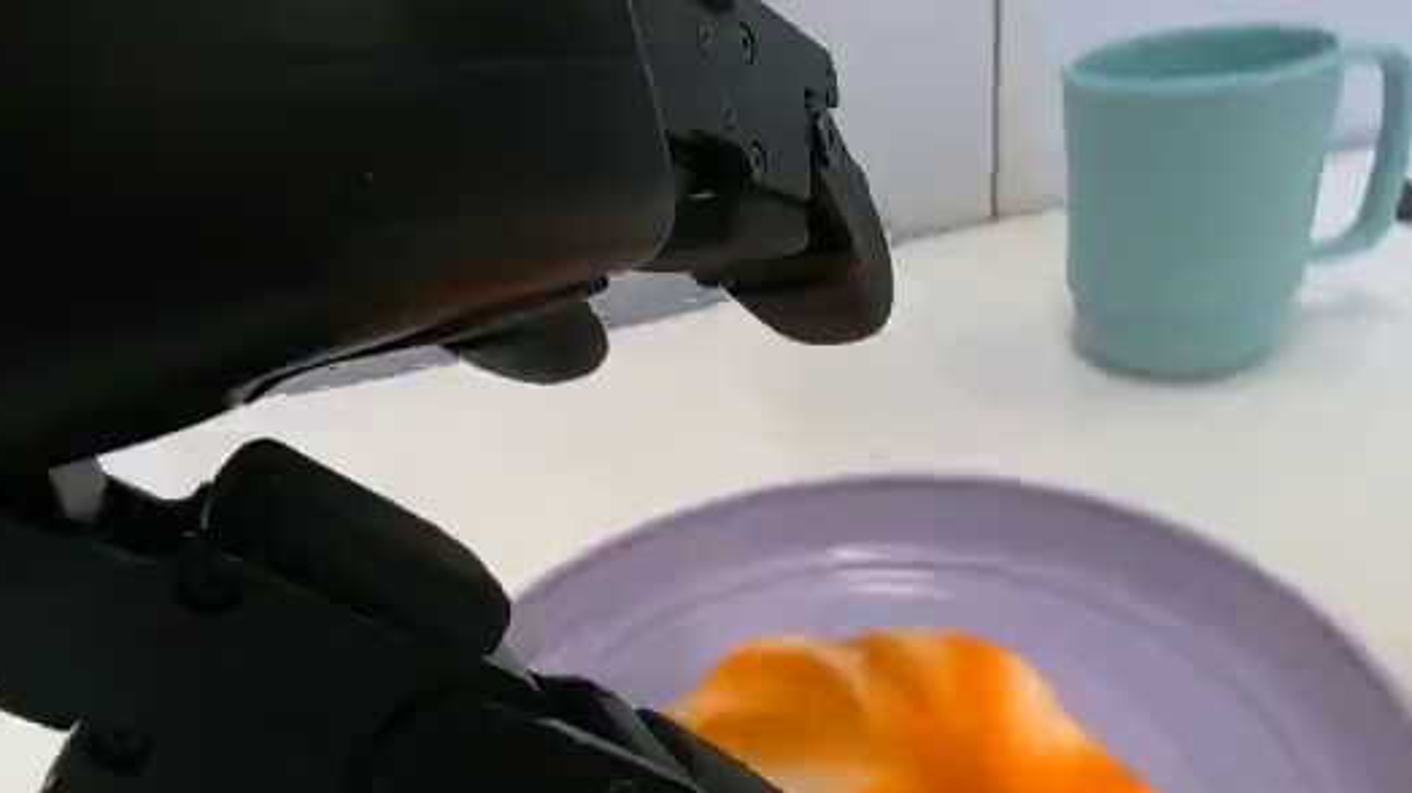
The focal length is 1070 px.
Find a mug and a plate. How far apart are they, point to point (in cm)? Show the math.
Mug: pixel (1200, 128), depth ≈ 30.8 cm
Plate: pixel (1302, 775), depth ≈ 20.6 cm
Gap in the image plane ≈ 16.8 cm
Depth gap = 30.8 - 20.6 = 10.2 cm
Distance = √(gap in the image plane² + depth gap²) = √(16.8² + 10.2²) = 19.7 cm
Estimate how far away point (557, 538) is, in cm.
34.1
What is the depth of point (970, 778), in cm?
18.7
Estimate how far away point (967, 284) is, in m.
0.453
